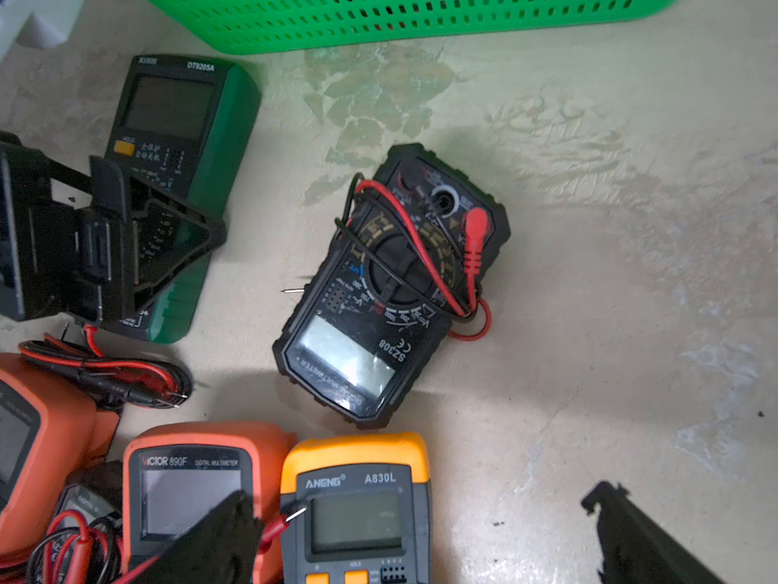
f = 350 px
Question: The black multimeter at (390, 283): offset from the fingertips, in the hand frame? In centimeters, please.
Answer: left: 1.7cm, up: 2.7cm, forward: 8.6cm

